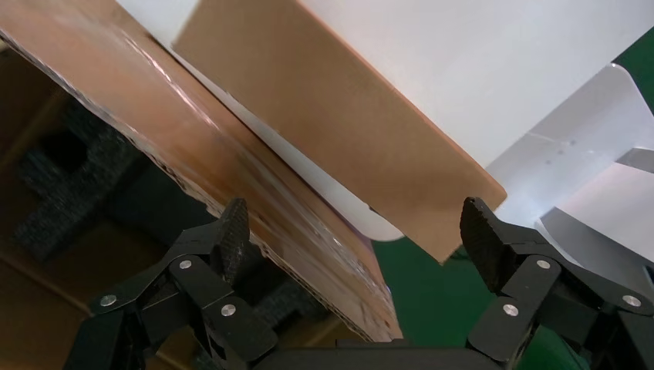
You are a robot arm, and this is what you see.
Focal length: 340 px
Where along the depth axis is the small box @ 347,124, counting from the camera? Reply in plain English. 164 mm, roughly.
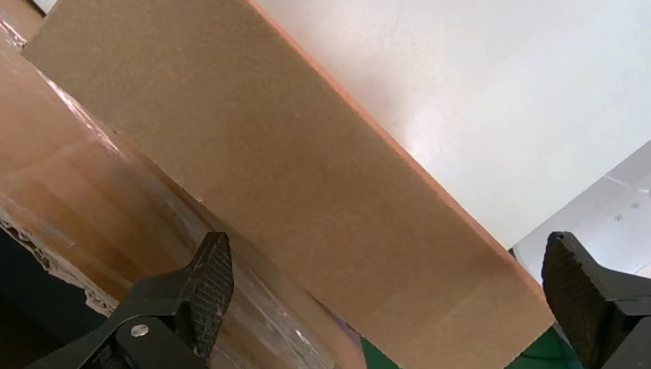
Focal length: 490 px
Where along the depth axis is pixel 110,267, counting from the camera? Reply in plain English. 213 mm, roughly.
